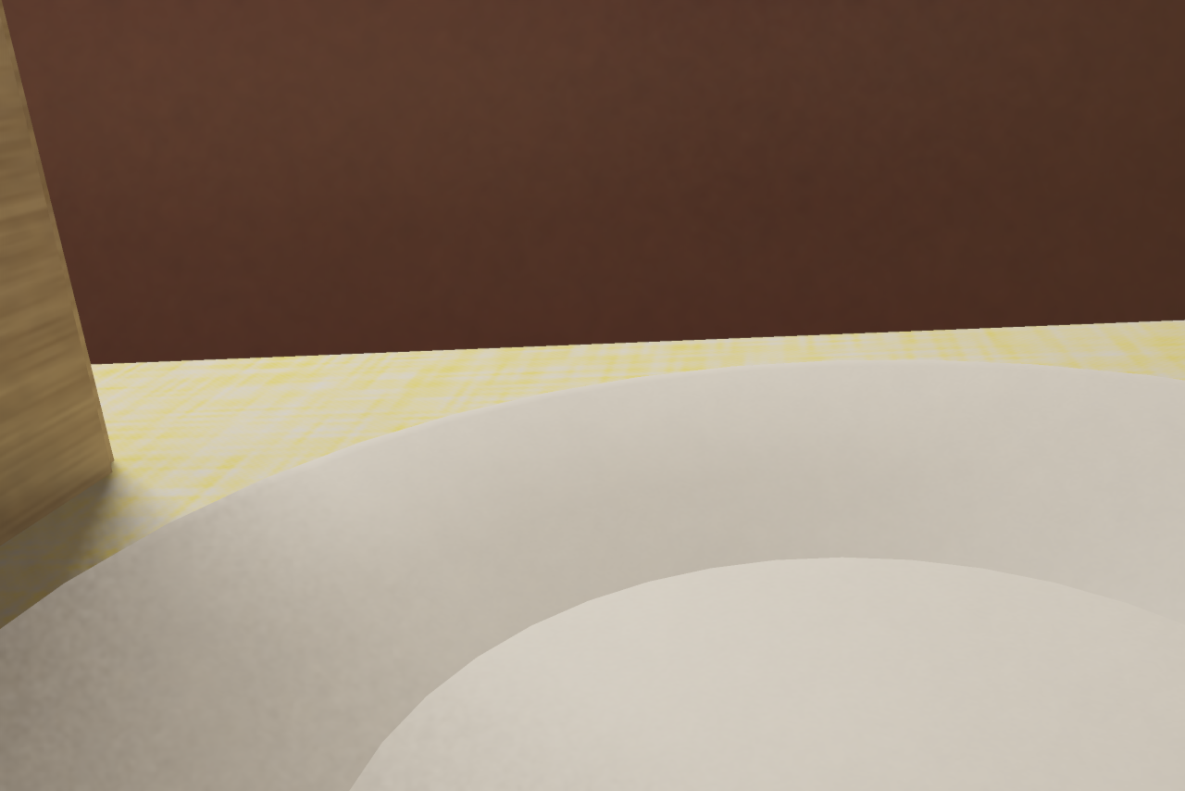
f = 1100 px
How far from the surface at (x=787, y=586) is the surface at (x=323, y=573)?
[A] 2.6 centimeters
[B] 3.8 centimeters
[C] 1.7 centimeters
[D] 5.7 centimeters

[D] 5.7 centimeters

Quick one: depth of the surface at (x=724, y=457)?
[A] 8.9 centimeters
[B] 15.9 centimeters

[B] 15.9 centimeters

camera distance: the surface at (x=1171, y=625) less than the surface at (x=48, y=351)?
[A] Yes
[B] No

[A] Yes

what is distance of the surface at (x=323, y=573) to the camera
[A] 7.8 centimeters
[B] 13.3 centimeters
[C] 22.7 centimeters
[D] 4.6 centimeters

[B] 13.3 centimeters

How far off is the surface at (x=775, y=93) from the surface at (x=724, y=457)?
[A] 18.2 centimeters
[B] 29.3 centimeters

[B] 29.3 centimeters

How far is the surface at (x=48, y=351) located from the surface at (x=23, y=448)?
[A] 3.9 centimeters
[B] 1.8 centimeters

[B] 1.8 centimeters

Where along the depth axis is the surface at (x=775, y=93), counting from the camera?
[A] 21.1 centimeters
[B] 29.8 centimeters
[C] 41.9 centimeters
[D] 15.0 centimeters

[C] 41.9 centimeters

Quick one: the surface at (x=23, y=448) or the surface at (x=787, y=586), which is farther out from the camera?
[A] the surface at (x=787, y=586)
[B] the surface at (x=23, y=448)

[B] the surface at (x=23, y=448)

